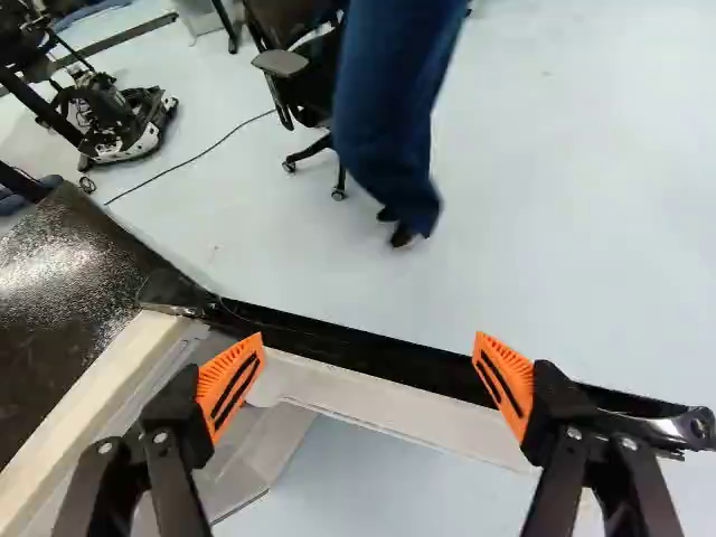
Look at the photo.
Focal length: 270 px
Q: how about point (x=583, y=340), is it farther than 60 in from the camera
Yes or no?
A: no
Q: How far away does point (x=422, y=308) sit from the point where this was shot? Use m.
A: Point (x=422, y=308) sits about 1.077 m away.
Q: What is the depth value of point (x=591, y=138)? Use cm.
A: About 133.2 cm.
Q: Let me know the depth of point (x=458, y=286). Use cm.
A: Approximately 109.5 cm.
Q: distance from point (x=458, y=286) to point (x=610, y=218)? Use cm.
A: Just about 73.3 cm.
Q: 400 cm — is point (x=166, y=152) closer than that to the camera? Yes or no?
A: yes
